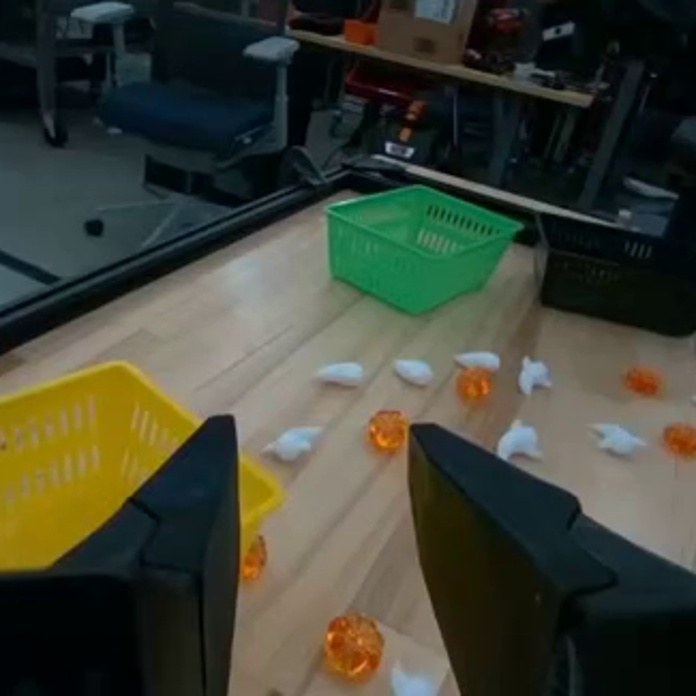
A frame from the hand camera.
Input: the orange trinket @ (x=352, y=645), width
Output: 2.2 cm
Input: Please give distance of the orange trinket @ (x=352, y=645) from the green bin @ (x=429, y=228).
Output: 45.9 cm
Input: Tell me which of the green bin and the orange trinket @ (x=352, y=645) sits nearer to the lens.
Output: the orange trinket
